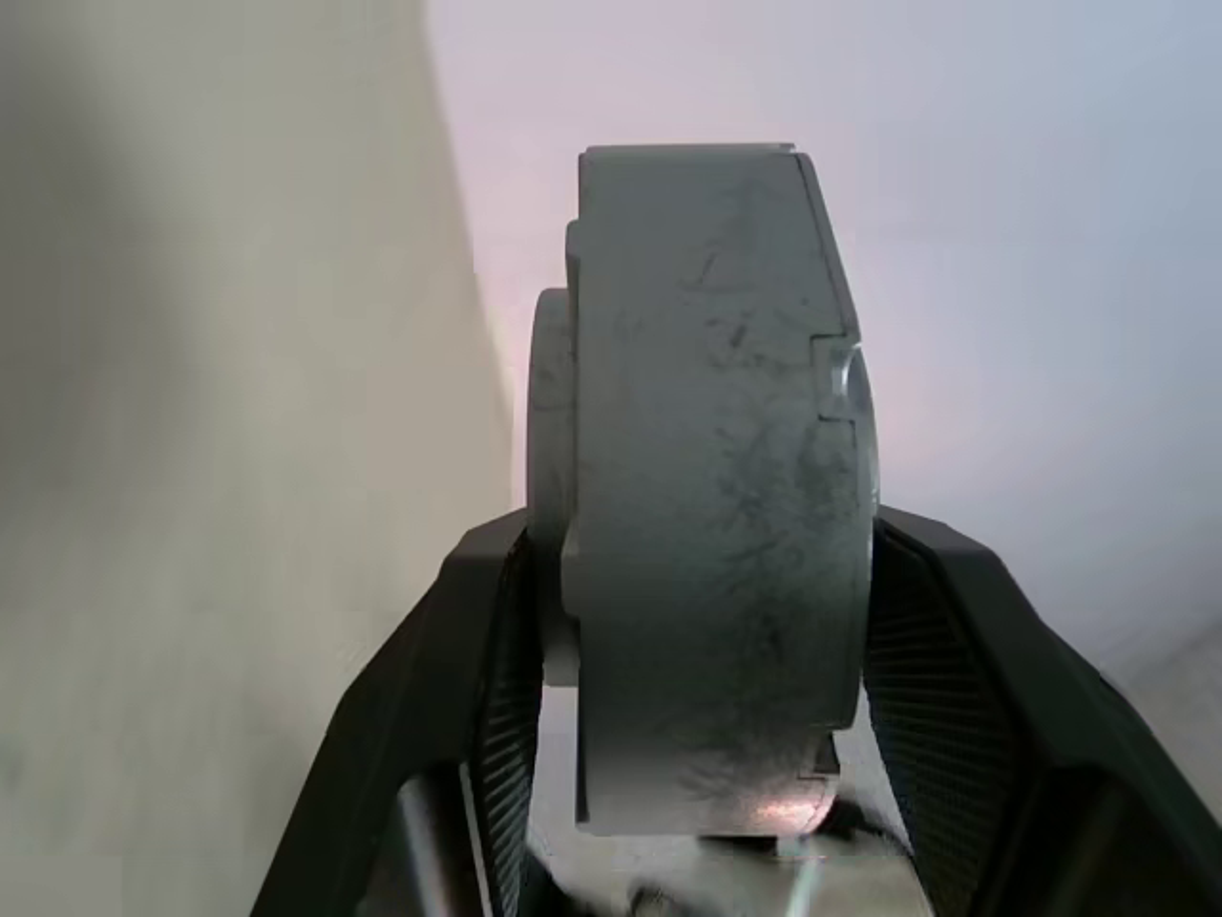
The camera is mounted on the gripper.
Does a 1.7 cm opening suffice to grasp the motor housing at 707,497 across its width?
No
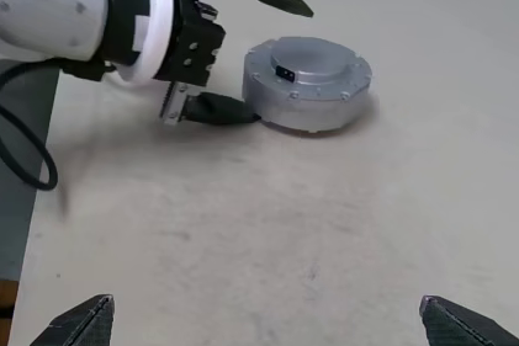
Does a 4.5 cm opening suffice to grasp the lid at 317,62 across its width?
No
